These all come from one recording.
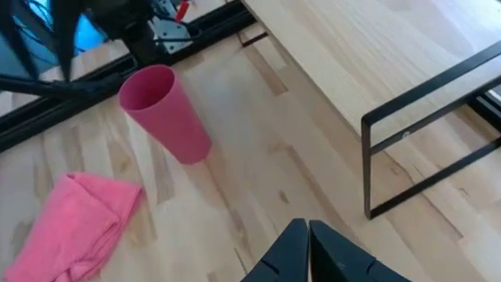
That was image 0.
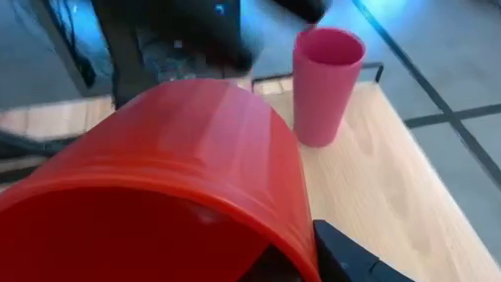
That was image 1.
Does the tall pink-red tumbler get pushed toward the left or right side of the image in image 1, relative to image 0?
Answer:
right
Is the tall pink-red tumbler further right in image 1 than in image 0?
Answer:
yes
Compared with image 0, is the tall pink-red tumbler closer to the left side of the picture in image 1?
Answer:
no
